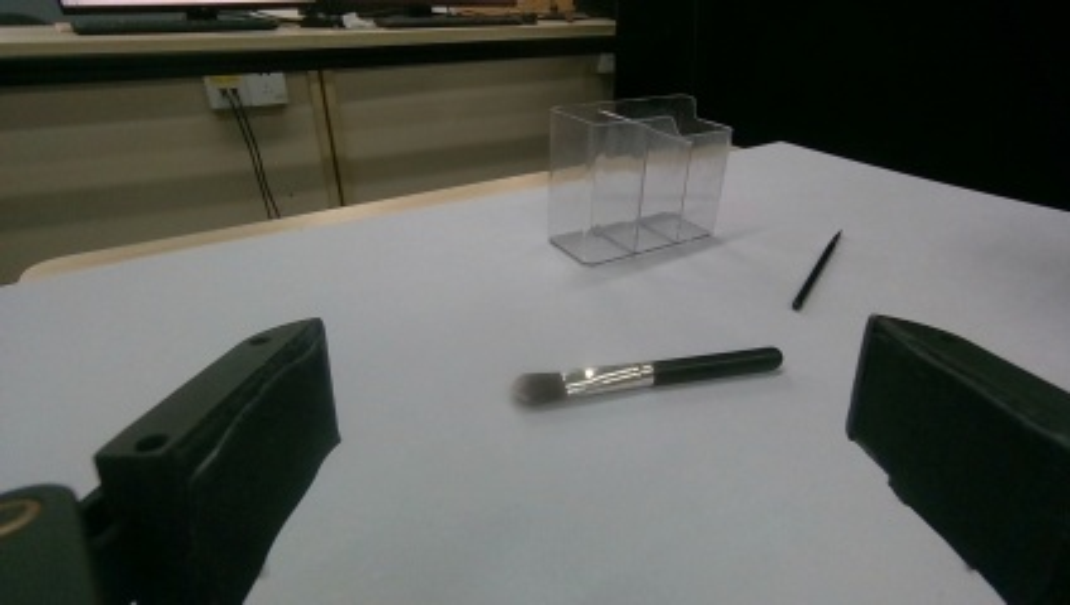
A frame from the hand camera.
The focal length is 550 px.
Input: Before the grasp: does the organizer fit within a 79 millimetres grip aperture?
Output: No.
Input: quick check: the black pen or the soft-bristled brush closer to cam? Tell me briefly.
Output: The soft-bristled brush, it seems.
